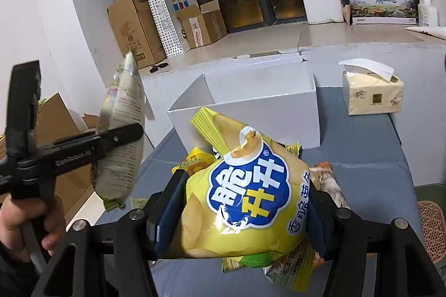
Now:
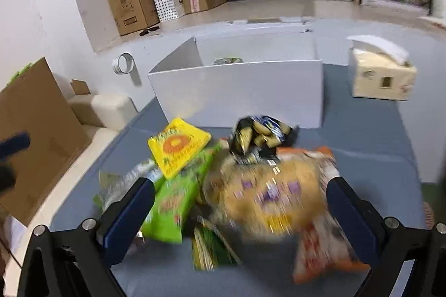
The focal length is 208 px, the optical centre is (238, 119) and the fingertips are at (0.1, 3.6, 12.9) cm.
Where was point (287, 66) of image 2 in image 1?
[287, 99]
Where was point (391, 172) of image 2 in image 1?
[384, 178]
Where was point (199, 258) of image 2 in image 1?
[227, 260]
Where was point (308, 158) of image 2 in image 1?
[310, 172]
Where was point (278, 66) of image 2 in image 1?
[279, 99]
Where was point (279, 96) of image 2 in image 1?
[282, 123]
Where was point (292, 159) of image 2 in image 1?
[297, 174]
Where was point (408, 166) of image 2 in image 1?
[400, 170]
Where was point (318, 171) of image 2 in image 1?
[319, 182]
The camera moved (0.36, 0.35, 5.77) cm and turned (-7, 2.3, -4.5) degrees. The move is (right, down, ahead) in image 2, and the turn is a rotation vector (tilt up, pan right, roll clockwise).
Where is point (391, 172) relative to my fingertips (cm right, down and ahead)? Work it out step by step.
Same point in image 1: (384, 178)
Lens distortion: too large to triangulate
Depth by eye ≈ 22.4 cm
Right of the camera ≈ 21.4 cm
Down from the camera ≈ 7.4 cm
Offset = (right, down, depth) - fingertips = (21.4, 7.4, 22.4) - (0.1, 3.6, 12.9) = (21.3, 3.8, 9.5) cm
Between the fingers? no
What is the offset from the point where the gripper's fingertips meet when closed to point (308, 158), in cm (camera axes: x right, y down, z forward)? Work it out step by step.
Same point in image 1: (310, 172)
Lens distortion: too large to triangulate
Depth by eye ≈ 21.6 cm
Right of the camera ≈ 7.7 cm
Down from the camera ≈ 4.2 cm
Offset = (right, down, depth) - fingertips = (7.7, 4.2, 21.6) - (0.1, 3.6, 12.9) = (7.6, 0.6, 8.7) cm
Between the fingers? no
